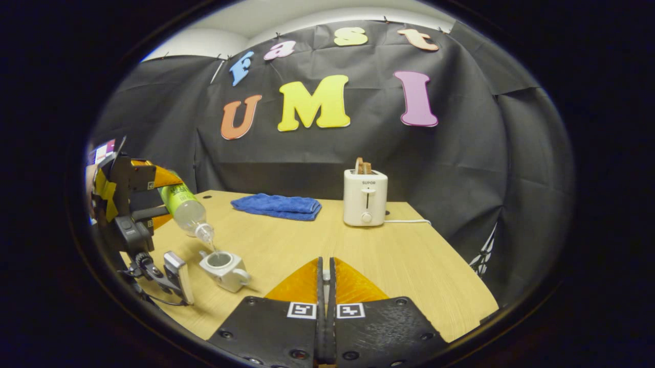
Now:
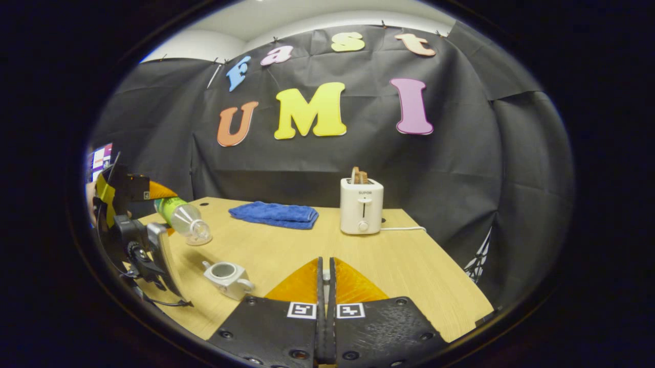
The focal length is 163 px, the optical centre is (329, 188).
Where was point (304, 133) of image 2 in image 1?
[307, 124]
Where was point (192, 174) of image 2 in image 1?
[196, 167]
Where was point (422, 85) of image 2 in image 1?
[426, 78]
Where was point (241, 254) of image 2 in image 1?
[241, 245]
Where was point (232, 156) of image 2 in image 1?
[235, 149]
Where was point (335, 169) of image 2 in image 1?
[339, 161]
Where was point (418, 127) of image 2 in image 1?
[423, 119]
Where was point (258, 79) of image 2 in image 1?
[261, 74]
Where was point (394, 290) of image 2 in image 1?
[398, 285]
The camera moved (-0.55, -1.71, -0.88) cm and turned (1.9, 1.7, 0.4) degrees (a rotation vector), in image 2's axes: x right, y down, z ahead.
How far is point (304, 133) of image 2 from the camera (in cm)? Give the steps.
In image 1: (307, 124)
Lens distortion: too large to triangulate
Depth ≈ 70.6 cm
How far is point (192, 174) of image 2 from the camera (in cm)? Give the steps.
In image 1: (196, 167)
Lens distortion: too large to triangulate
Depth ≈ 88.7 cm
